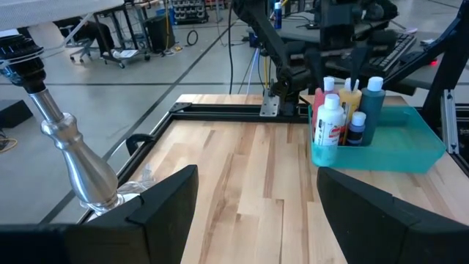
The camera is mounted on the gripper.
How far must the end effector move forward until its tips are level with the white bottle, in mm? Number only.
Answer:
350
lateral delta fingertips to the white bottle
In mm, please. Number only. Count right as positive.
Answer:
+172
